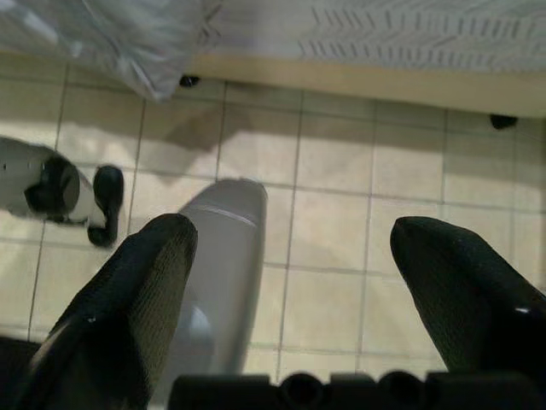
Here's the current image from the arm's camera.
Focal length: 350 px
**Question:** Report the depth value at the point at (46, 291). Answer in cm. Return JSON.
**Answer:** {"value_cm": 69.4}

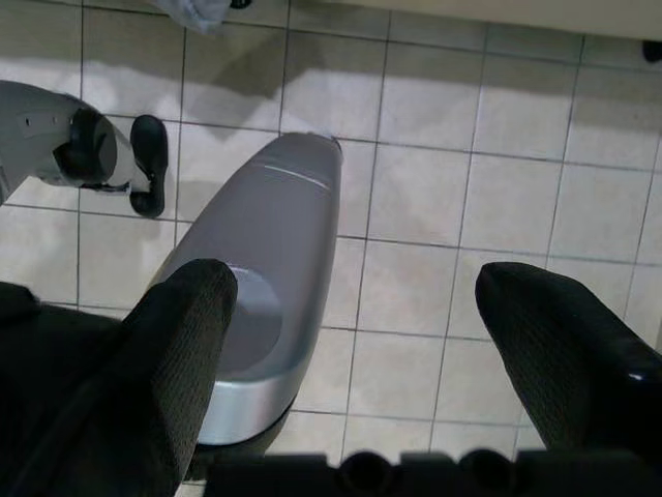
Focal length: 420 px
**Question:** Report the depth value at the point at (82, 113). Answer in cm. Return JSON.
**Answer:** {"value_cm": 41.1}

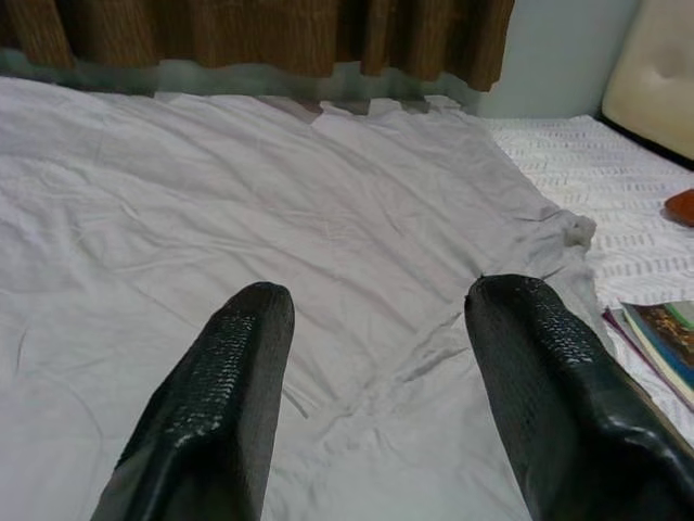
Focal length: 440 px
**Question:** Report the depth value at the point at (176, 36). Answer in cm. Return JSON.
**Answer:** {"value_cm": 90.0}

